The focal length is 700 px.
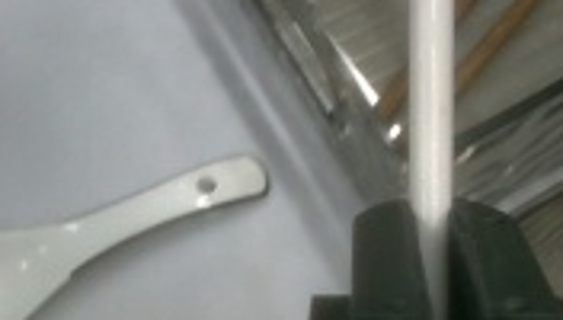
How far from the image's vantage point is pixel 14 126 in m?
0.262

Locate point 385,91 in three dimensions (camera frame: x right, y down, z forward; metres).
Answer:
(0.037, -0.024, 0.244)

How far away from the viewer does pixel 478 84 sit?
9.45 inches

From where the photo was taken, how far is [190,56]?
0.264 m

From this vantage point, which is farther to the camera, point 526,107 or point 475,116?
point 475,116

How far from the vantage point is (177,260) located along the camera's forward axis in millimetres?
233

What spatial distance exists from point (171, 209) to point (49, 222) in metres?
0.047

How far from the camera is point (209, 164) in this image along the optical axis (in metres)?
0.234

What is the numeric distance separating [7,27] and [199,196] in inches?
4.33

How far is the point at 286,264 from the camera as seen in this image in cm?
22.7

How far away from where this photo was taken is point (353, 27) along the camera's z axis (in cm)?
25.9

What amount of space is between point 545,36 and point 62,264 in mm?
182

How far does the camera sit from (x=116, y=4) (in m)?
0.277

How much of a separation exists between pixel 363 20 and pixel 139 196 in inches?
4.04

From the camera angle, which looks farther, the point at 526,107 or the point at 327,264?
the point at 327,264

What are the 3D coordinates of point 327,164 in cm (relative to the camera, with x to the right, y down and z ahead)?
(1.7, 0.2, 24.0)
